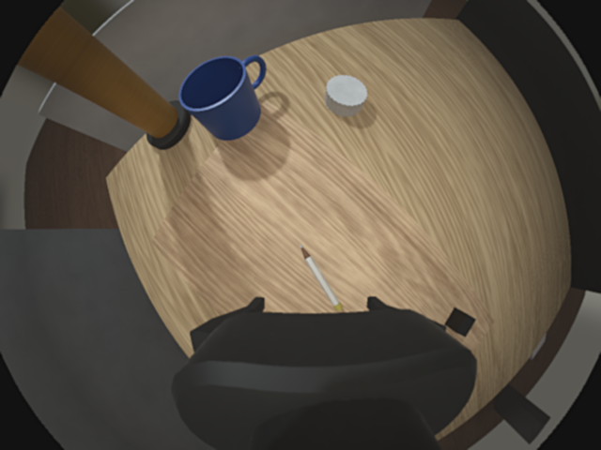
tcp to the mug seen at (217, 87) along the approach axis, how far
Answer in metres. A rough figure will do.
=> Close to 0.09 m.
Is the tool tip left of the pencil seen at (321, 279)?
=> Yes
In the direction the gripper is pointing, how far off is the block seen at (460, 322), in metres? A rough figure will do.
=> 0.09 m or so.
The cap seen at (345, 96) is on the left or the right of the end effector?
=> Pretty sure it's right.
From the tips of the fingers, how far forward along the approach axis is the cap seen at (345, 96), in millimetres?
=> About 92 mm.
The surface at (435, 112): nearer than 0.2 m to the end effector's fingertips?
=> No
